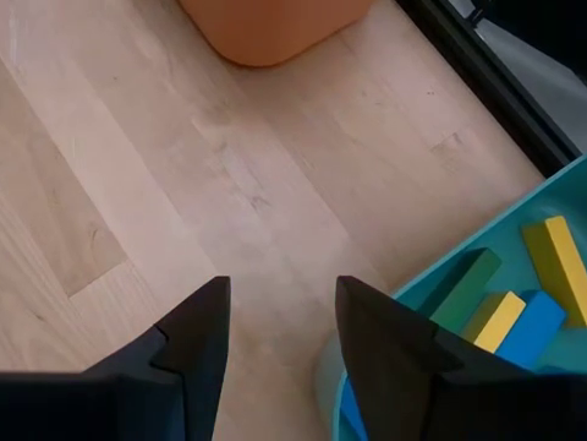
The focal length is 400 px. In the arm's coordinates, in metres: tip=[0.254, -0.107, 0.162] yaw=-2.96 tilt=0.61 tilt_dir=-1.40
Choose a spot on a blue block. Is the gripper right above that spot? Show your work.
Blue block: pixel (538, 325)
Where the gripper would land: (259, 308)
Gap right in the image ≈ 0.187 m
Gap up in the image ≈ -0.011 m
Image right, in the arm's axes = (cos(yaw), sin(yaw)) = (cos(-2.96), sin(-2.96)) = (-0.984, -0.181)
Image up, in the arm's axes = (-sin(yaw), cos(yaw)) = (0.181, -0.984)
Move = gap right × image right + gap up × image up = 0.187 × (-0.984, -0.181) + (-0.011) × (0.181, -0.984) = (-0.186, -0.023) m
New position = tip + move = (0.254, -0.107) + (-0.186, -0.023) = (0.068, -0.130) m
Length of the move = √((-0.186)² + (-0.023)²) = 0.187 m
Lined up (within 0.02 m)? 0.187 ≥ 0.02, so no
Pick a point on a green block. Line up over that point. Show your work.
Green block: pixel (465, 283)
Where the gripper would land: (259, 308)
Gap right in the image ≈ 0.134 m
Gap up in the image ≈ 0.015 m
Image right, in the arm's axes = (cos(yaw), sin(yaw)) = (cos(-2.96), sin(-2.96)) = (-0.984, -0.181)
Image up, in the arm's axes = (-sin(yaw), cos(yaw)) = (0.181, -0.984)
Move = gap right × image right + gap up × image up = 0.134 × (-0.984, -0.181) + 0.015 × (0.181, -0.984) = (-0.129, -0.039) m
New position = tip + move = (0.254, -0.107) + (-0.129, -0.039) = (0.125, -0.146) m
Length of the move = √((-0.129)² + (-0.039)²) = 0.135 m
Lined up already (within 0.02 m)? 0.135 ≥ 0.02, so no
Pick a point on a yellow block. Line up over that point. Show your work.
Yellow block: pixel (563, 275)
Where the gripper would land: (259, 308)
Gap right in the image ≈ 0.206 m
Gap up in the image ≈ 0.021 m
Image right, in the arm's axes = (cos(yaw), sin(yaw)) = (cos(-2.96), sin(-2.96)) = (-0.984, -0.181)
Image up, in the arm's axes = (-sin(yaw), cos(yaw)) = (0.181, -0.984)
Move = gap right × image right + gap up × image up = 0.206 × (-0.984, -0.181) + 0.021 × (0.181, -0.984) = (-0.199, -0.058) m
New position = tip + move = (0.254, -0.107) + (-0.199, -0.058) = (0.055, -0.165) m
Length of the move = √((-0.199)² + (-0.058)²) = 0.207 m
Lined up already (within 0.02 m)? 0.207 ≥ 0.02, so no
